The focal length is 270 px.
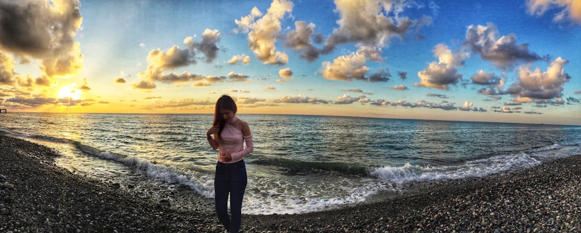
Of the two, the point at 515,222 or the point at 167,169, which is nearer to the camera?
the point at 515,222

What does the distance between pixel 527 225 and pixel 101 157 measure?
22723 mm

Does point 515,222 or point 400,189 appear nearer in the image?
point 515,222

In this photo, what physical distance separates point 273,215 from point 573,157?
88.8ft

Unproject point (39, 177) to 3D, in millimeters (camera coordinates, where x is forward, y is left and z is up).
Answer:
(9156, 8668, -2094)

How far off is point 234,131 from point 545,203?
30.2 ft

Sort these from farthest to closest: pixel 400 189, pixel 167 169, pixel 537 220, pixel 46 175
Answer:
pixel 167 169 > pixel 400 189 > pixel 46 175 > pixel 537 220

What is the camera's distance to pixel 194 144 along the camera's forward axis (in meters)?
27.7

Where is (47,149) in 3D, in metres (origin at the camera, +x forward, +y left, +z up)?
(20.12, 18.39, -2.53)

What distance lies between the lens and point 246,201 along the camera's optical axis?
33.4ft

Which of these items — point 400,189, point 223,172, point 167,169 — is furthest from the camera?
point 167,169

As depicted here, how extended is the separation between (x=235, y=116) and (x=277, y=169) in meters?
12.3

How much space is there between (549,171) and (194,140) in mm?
31642

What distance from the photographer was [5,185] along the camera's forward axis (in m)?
6.80

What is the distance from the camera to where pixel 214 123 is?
182 inches

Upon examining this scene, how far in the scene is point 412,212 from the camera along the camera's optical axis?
7984mm

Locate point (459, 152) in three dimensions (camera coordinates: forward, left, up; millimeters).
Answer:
(27312, -17426, -3676)

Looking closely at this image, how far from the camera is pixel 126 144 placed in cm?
2719

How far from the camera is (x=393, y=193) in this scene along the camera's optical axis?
1171cm

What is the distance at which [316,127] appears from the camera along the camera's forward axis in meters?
72.7

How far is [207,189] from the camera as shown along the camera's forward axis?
37.9 feet

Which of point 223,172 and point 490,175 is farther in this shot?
point 490,175

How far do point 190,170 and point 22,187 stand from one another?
820cm
